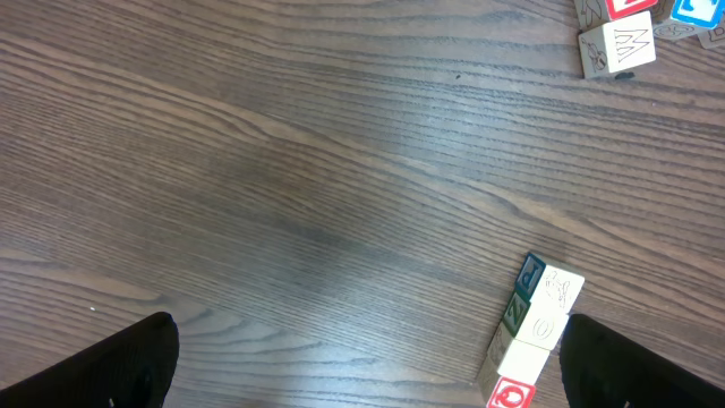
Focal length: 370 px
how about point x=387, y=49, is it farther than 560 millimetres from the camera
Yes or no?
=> No.
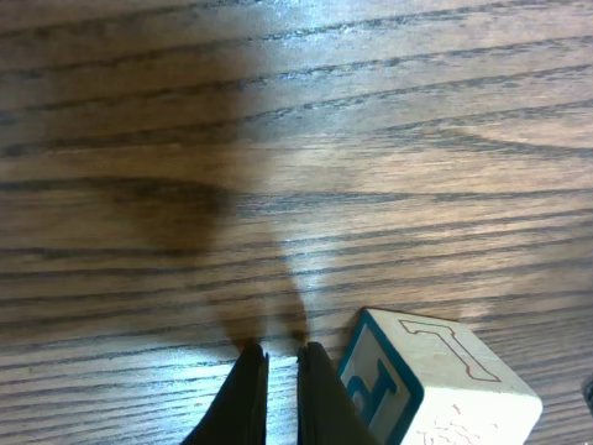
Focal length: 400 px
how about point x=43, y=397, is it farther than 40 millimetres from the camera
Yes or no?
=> Yes.
